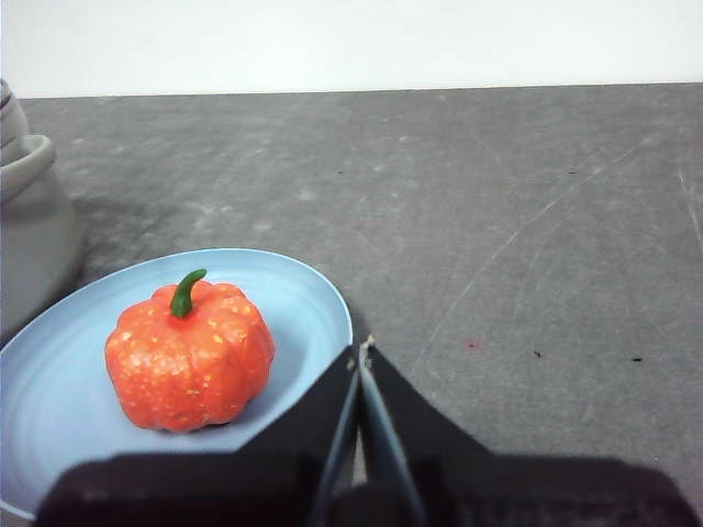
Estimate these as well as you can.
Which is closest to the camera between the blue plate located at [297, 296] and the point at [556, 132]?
the blue plate located at [297, 296]

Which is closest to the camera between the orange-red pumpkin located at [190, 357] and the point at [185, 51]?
the orange-red pumpkin located at [190, 357]

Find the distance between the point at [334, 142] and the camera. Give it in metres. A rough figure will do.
0.57 m

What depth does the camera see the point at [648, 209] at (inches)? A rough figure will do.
16 in

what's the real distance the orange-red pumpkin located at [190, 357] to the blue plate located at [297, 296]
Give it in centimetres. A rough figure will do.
11 cm

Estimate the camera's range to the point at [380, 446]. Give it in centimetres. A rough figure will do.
9 cm

